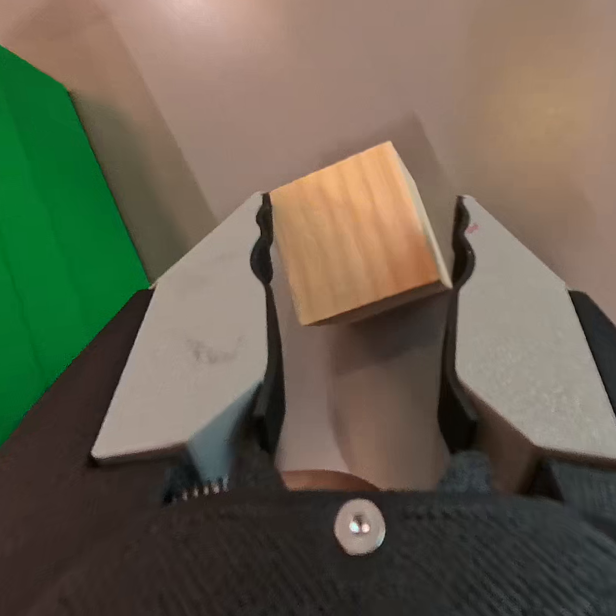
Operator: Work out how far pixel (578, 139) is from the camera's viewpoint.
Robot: about 15.1 centimetres
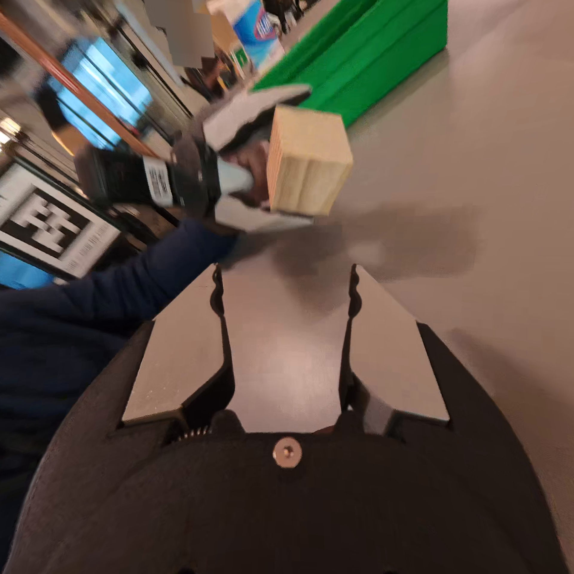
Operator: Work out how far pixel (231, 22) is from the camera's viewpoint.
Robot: about 55.7 centimetres
